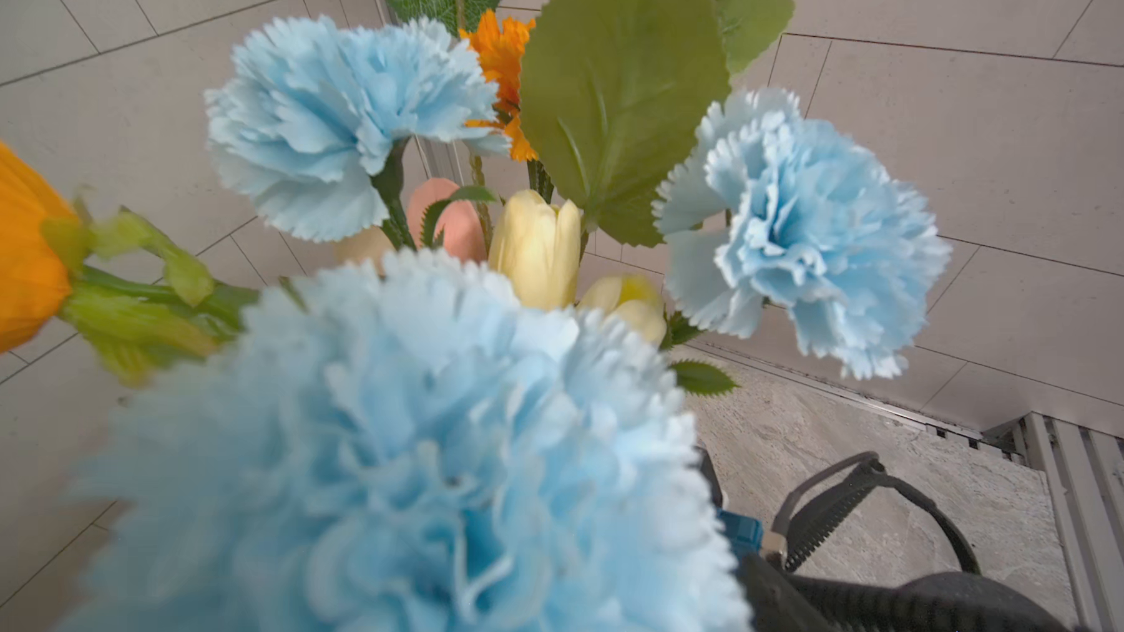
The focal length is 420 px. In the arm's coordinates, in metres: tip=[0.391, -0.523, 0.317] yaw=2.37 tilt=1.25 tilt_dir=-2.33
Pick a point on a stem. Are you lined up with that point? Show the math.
Stem: at (387, 182)
Spot straight below the gripper: below the image
Error right in the image ≈ -0.052 m
Error up in the image ≈ 0.076 m
Image right, in the arm's axes = (cos(yaw), sin(yaw)) = (cos(2.37), sin(2.37)) = (-0.717, 0.697)
Image up, in the arm's axes = (-sin(yaw), cos(yaw)) = (-0.697, -0.717)
Move = error right × image right + error up × image up = -0.052 × (-0.717, 0.697) + 0.076 × (-0.697, -0.717) = (-0.016, -0.091) m
New position = tip + move = (0.391, -0.523) + (-0.016, -0.091) = (0.375, -0.614) m
Distance to move = √((-0.016)² + (-0.091)²) = 0.092 m
Lined up (within 0.02 m)? 0.092 ≥ 0.02, so no
